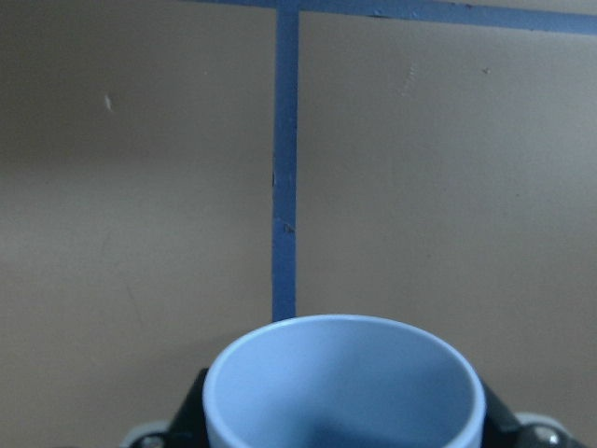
Query: How far is the cup from the end of the gripper fingers? Reply in plain English.
Result: The separation between the fingertips and the cup measures 9 mm.
